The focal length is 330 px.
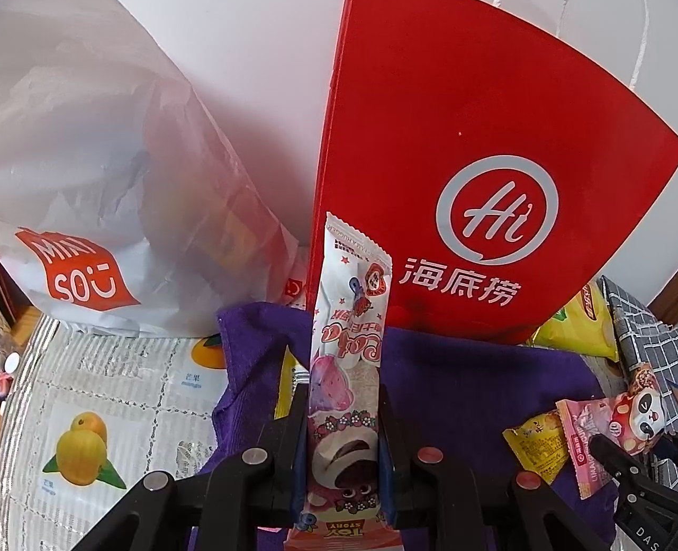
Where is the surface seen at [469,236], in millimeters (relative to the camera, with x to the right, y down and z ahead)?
(84, -27, 197)

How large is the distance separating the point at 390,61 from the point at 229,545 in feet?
0.574

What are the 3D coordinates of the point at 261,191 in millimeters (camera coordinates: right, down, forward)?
(-77, -86, 315)

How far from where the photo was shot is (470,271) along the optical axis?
0.719 ft

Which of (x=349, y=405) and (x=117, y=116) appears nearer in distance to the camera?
(x=349, y=405)

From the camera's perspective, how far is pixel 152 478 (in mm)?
57

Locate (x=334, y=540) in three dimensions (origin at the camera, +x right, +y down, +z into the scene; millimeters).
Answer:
(-1, 79, 74)

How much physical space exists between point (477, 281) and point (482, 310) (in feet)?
0.119

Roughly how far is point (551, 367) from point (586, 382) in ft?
0.158

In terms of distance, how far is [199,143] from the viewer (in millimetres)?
173

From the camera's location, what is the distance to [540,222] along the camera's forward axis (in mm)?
181

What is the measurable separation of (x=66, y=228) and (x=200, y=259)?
3.45 inches

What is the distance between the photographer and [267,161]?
0.292 meters

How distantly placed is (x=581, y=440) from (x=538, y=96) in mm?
246

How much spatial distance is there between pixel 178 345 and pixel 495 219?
263mm

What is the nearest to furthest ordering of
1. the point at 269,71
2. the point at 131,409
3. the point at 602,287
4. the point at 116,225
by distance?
the point at 116,225, the point at 131,409, the point at 269,71, the point at 602,287

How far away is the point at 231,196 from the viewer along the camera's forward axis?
206 millimetres

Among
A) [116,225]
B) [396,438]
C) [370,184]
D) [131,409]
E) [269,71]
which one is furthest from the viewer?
[269,71]

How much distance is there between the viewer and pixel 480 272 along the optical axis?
219mm

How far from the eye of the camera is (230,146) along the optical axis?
218 mm

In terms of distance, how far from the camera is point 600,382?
11.25 inches

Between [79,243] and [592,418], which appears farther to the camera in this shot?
[592,418]

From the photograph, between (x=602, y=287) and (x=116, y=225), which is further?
(x=602, y=287)
